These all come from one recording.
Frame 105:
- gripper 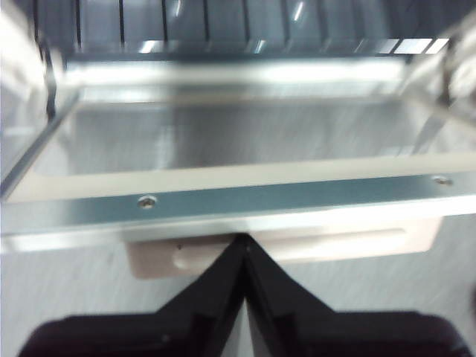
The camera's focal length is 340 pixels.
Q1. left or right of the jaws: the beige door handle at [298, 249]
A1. right

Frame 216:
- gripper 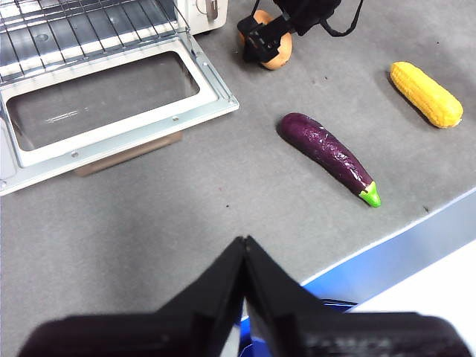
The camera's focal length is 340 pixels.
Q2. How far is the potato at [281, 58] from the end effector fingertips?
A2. 17.3 in

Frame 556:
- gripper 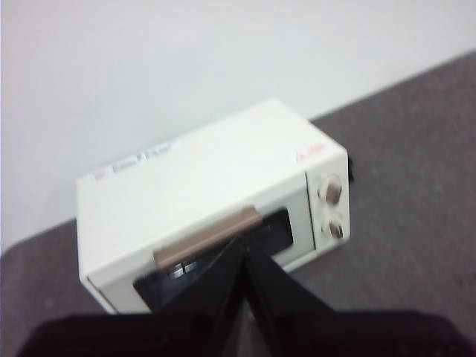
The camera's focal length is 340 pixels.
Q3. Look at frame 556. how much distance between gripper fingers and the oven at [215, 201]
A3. 12.0 in

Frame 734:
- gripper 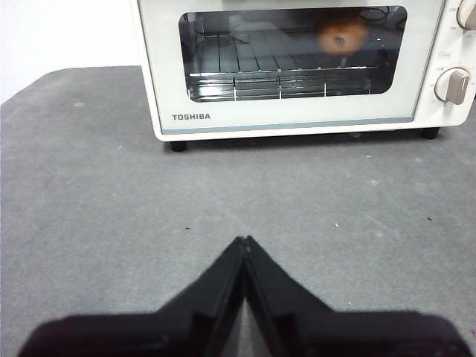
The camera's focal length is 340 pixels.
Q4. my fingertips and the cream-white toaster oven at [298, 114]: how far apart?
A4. 11.0 in

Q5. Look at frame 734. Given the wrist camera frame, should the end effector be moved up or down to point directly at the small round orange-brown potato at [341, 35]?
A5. up

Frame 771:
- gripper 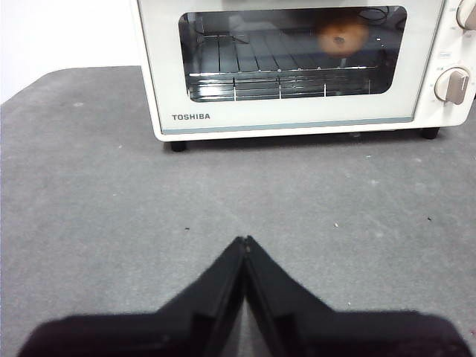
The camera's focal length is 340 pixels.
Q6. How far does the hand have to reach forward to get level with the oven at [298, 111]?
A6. 10.8 in

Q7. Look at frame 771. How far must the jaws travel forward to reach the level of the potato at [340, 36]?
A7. 10.2 in

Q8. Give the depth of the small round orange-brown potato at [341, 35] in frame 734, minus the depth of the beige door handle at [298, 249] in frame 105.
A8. 7.1 in

